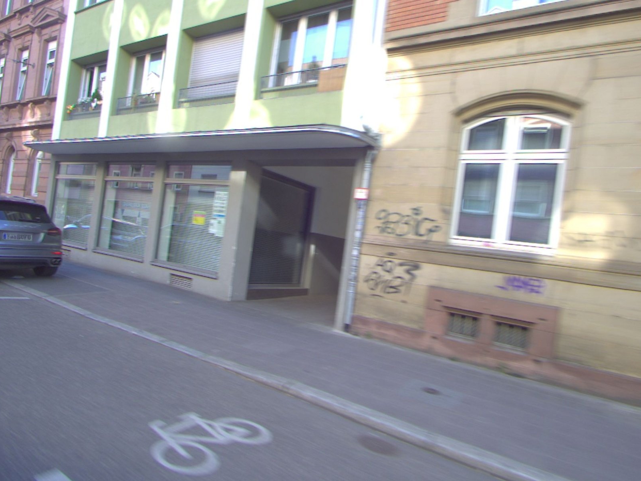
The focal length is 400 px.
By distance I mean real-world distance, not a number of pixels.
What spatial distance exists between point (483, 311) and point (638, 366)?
1949 millimetres

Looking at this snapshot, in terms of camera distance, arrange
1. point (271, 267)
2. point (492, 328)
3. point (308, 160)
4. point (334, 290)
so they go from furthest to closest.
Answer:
1. point (271, 267)
2. point (334, 290)
3. point (308, 160)
4. point (492, 328)

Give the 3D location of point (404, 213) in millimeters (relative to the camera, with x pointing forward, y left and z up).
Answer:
(6776, -1456, 450)

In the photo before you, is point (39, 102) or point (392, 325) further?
point (39, 102)

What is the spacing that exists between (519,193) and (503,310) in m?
2.02

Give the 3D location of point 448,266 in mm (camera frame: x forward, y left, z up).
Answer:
(6227, -2054, -402)

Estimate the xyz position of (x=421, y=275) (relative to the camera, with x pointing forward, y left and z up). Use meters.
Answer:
(6.43, -1.67, -0.55)

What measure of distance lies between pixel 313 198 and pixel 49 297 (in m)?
6.57

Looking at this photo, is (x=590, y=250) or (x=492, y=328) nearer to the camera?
(x=590, y=250)

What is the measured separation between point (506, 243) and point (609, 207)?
4.68 ft

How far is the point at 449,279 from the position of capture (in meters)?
6.19

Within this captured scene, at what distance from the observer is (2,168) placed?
16535 mm

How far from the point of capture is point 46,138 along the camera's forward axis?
47.8 feet

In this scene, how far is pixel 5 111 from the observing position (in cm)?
1645

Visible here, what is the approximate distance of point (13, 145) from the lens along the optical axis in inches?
631

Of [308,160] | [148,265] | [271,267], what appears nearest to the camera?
[308,160]

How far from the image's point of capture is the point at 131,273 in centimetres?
1093

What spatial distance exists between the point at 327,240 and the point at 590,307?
24.9ft

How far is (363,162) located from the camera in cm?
723

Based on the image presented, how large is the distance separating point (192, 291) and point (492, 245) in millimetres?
6738

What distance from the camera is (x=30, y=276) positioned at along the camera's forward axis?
30.8 ft

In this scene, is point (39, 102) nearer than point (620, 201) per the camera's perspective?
No

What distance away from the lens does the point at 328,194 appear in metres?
11.7
